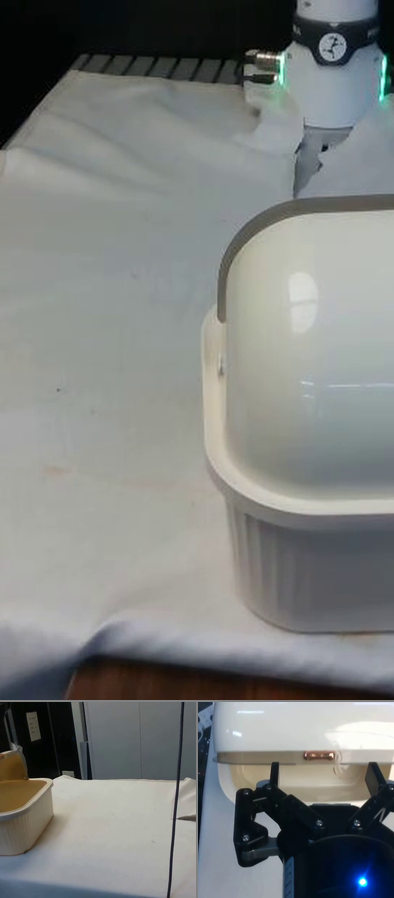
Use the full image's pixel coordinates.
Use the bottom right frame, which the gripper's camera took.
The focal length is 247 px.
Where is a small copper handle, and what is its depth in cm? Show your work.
Position in the image: (319, 755)
Edge pixels: (303, 755), (334, 755)
Apparent size = 334 − 303 = 31 px
Physical size ≈ 4.4 cm
Depth = focal length × physical size / apparent size = 247 × 4.4 / 31 = 35.1 cm
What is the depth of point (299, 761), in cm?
34.7
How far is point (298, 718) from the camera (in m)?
0.33
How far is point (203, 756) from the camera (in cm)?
136.4
